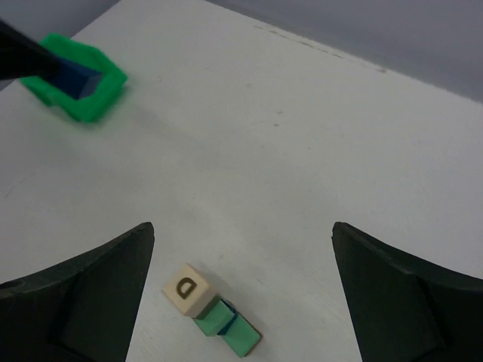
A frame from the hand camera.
> If the robot picked up the green block at (220, 314), would it need to carry it left or right to reach the dark blue block at (76, 79)?
Left.
> Moving the tan cube at (189, 290) toward the dark blue block at (76, 79): is that a move to the left or to the right in this view?
Left.
> I'm curious, is the tan cube at (189, 290) wider than 2 centimetres?
Yes.
> Which way does the dark blue block at (76, 79) have to go in the picture to reach the green block at (220, 314)? Up or down?
Down.
